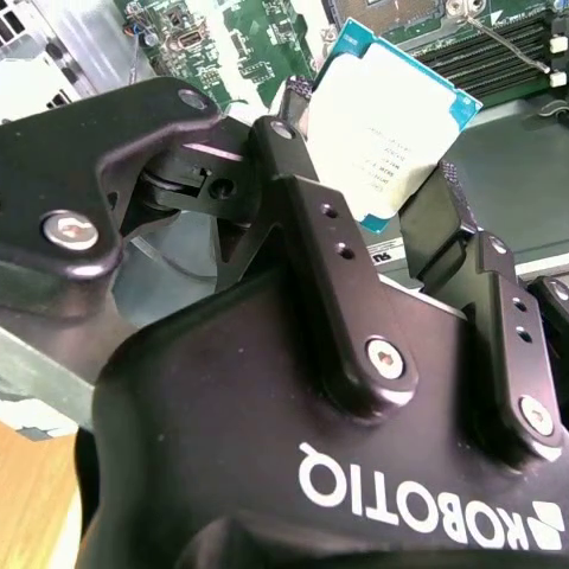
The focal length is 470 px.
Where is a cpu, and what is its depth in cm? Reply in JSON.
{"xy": [391, 130], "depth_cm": 12.9}
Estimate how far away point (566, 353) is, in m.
0.102
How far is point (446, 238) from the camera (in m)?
0.120
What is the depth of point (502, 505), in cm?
6.2
